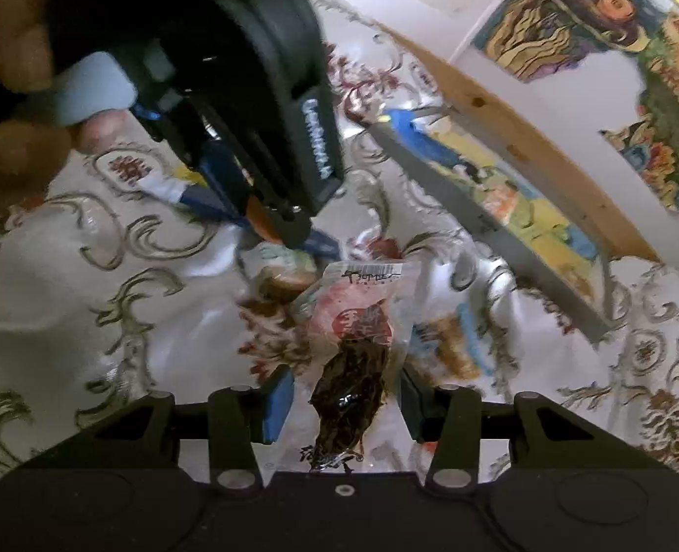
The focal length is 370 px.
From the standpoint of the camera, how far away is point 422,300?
0.317 meters

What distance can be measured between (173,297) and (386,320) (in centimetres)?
12.8

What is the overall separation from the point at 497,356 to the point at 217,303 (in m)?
0.248

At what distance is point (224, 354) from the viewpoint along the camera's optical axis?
195 millimetres

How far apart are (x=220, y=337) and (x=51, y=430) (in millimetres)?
111

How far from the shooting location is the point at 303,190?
0.113 m

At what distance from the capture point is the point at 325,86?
3.32 inches

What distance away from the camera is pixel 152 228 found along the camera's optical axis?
227mm

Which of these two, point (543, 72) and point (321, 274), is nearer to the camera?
point (321, 274)

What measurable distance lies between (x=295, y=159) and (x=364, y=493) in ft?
0.275

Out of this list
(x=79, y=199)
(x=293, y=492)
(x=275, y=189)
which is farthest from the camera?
(x=79, y=199)

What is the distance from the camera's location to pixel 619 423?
287 millimetres

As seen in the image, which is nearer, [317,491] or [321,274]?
[317,491]

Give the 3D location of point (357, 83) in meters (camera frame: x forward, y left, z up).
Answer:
(0.426, -0.022, 0.246)

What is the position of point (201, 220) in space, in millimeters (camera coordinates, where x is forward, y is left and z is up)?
(253, 101, 41)

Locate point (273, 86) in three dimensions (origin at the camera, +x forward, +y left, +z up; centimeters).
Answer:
(7.3, 1.5, 4.2)

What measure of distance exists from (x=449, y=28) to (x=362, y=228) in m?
0.523

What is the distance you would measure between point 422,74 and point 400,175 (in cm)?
28.7

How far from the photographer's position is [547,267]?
0.325 metres

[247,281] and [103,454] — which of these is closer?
[103,454]

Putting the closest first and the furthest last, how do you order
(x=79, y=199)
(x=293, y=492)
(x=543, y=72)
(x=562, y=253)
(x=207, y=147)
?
1. (x=293, y=492)
2. (x=207, y=147)
3. (x=79, y=199)
4. (x=562, y=253)
5. (x=543, y=72)

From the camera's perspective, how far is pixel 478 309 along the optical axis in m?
0.313

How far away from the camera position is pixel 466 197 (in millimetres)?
348
